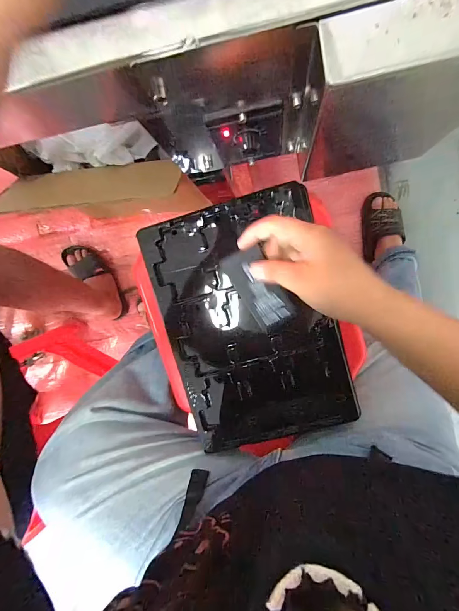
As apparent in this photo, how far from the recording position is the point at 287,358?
0.42 metres

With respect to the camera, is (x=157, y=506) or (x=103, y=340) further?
(x=103, y=340)

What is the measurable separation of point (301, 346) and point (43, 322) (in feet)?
2.93

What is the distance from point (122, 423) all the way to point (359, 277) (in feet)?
1.46

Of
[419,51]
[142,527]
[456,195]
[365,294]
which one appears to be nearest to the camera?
[419,51]

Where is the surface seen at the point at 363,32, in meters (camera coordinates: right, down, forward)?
(0.066, -0.135, 0.147)

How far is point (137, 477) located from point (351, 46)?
0.51 m

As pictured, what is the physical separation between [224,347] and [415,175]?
2.563 feet

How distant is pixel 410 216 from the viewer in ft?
2.84

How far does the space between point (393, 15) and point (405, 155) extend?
821 mm

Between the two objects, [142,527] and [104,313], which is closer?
[142,527]

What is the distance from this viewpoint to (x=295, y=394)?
0.42 meters

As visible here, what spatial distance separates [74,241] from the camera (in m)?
0.96

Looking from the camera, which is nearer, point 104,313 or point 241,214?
point 241,214

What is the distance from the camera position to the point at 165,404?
0.55m

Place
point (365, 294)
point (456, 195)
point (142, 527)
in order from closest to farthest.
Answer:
point (365, 294)
point (142, 527)
point (456, 195)

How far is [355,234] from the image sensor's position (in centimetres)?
87.1

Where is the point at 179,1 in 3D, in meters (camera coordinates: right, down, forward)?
(-0.025, -0.153, 0.157)

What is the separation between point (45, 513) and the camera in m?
0.44

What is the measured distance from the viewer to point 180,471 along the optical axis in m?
0.43

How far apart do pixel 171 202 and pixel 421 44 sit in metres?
0.81

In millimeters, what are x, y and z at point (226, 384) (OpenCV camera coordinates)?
(-3, 113, 435)

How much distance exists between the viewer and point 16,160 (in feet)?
2.19
